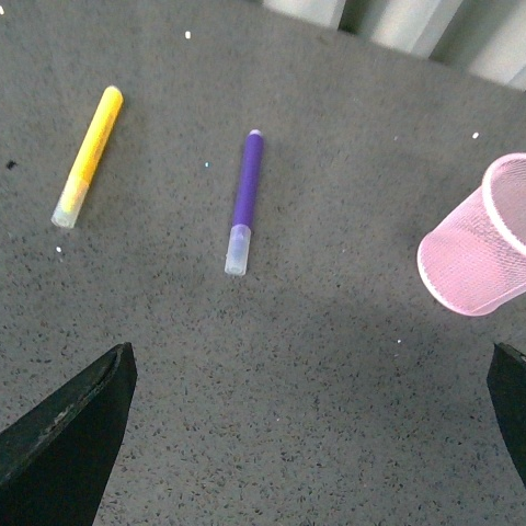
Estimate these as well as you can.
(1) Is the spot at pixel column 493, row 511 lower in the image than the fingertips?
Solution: Yes.
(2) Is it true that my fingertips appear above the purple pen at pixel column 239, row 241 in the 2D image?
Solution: No.
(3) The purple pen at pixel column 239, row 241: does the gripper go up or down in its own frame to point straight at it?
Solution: It's down in the gripper's frame.
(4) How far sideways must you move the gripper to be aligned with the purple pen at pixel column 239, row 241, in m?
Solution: Should be 0.029 meters left.
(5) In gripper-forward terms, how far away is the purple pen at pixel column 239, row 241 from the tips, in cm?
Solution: 21.1 centimeters along the approach axis.
